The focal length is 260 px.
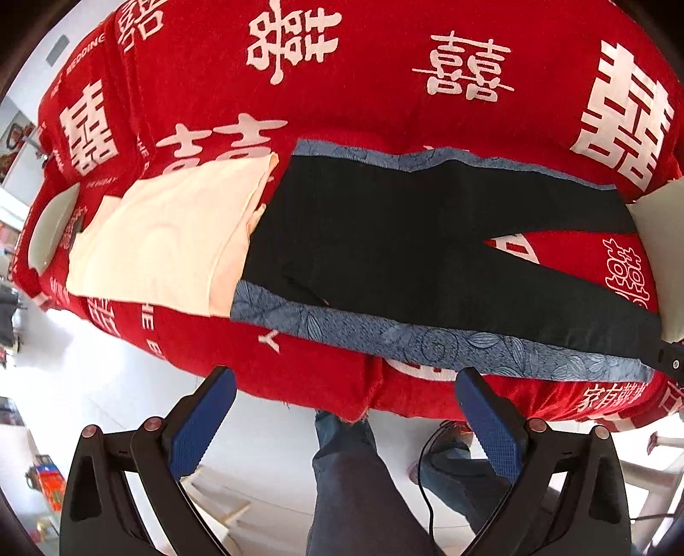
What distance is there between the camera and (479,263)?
0.324m

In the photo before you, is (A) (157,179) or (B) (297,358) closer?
(B) (297,358)

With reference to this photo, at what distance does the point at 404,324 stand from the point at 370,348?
0.173 ft

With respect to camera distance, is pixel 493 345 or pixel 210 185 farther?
pixel 210 185

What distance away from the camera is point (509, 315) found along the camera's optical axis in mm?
300

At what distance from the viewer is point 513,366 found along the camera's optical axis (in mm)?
285

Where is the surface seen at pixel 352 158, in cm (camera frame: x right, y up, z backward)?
(1.8, 24.2, -43.7)

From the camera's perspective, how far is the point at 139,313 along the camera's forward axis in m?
0.395

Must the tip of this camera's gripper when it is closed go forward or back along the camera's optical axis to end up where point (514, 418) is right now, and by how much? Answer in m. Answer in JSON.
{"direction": "back", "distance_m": 0.061}

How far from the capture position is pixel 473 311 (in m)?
0.311

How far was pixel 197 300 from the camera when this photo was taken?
36.2 cm

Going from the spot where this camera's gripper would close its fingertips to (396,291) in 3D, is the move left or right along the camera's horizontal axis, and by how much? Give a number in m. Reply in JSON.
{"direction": "right", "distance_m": 0.069}

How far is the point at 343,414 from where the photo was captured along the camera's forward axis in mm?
376

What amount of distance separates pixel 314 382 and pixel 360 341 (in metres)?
0.093

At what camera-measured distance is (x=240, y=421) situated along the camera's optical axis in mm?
783

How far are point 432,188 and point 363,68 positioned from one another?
262 mm

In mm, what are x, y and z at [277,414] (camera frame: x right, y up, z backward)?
(-215, -408, -779)

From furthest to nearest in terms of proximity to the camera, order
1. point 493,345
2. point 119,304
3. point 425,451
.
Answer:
point 425,451
point 119,304
point 493,345

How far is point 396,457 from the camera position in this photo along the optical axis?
72.4 cm

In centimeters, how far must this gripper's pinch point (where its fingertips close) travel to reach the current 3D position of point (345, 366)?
22.4

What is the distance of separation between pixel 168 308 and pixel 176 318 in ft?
0.084

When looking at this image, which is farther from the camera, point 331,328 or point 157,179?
point 157,179

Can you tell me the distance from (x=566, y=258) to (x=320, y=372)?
1.442ft

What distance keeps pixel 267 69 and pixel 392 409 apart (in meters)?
0.645

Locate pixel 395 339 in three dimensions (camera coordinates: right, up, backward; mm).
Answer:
(66, -62, -323)

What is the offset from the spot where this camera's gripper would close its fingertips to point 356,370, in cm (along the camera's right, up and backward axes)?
(1.9, -7.2, -21.2)

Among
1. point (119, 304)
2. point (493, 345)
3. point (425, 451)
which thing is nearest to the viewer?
point (493, 345)
